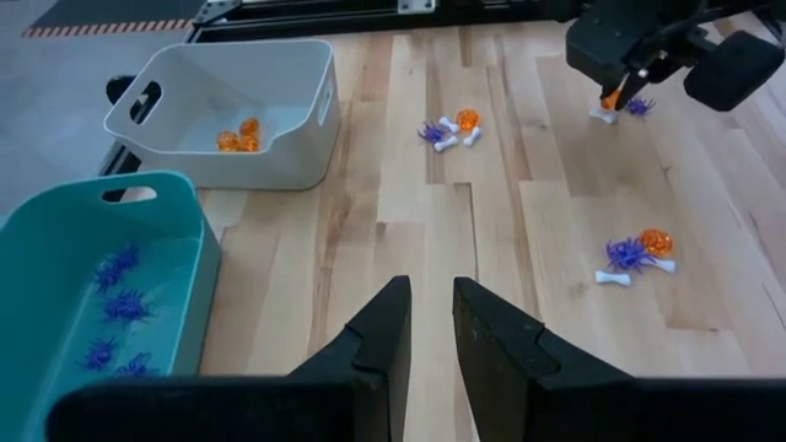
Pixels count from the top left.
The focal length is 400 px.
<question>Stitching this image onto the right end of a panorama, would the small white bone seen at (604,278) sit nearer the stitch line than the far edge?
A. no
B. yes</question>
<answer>A. no</answer>
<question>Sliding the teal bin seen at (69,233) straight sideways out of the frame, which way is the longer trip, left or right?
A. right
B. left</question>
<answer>A. right</answer>
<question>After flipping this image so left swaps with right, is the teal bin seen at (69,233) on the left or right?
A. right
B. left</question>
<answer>A. right</answer>
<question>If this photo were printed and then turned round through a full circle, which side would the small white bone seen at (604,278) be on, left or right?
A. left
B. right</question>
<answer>B. right</answer>
